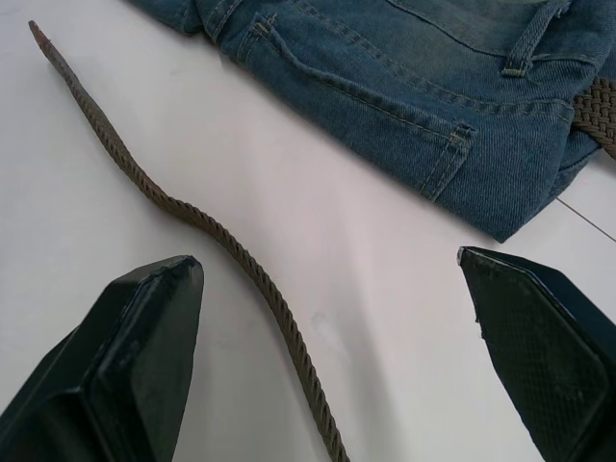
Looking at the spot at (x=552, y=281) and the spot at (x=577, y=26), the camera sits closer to the spot at (x=552, y=281).
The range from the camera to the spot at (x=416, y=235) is eighteen centimetres.
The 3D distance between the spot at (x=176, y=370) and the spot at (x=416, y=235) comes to fourteen centimetres.
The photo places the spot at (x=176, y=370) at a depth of eight centimetres.
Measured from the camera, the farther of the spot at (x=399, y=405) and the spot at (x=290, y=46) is the spot at (x=290, y=46).
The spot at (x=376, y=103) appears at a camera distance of twenty centimetres.
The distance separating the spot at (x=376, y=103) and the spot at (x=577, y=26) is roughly fourteen centimetres.
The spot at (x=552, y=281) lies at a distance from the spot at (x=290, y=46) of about twenty centimetres.
